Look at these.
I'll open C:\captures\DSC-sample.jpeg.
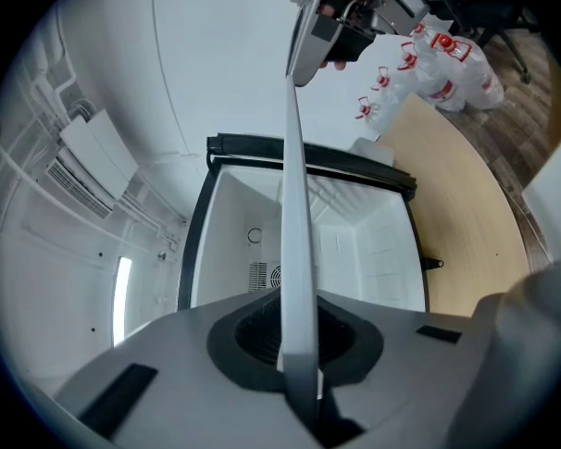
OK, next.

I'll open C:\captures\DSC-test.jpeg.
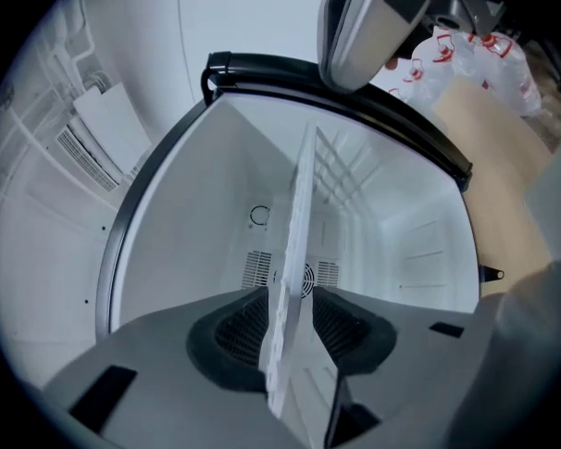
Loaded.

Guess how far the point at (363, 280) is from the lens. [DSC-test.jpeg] ~28.1 cm
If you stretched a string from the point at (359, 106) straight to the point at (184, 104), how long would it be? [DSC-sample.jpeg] ~164.6 cm
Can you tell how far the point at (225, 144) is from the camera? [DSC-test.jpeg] ~15.6 cm
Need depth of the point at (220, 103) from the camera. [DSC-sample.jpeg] ~101.7 cm
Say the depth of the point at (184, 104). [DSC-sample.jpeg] ~96.7 cm
